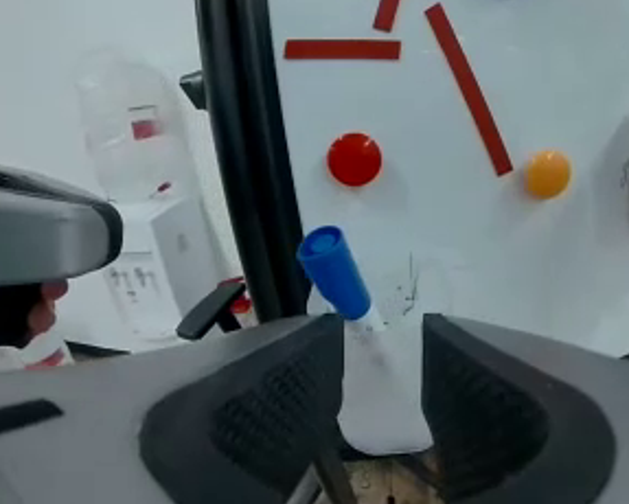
ok so the point at column 204, row 180 and the point at column 540, row 178, which one is further away from the camera in this shot
The point at column 204, row 180.
Do you think the point at column 185, row 222 or the point at column 531, row 281 is closer to the camera?
The point at column 531, row 281.
From the viewpoint of this shot, is the point at column 196, row 5 under 8cm away? (yes/no)
No.
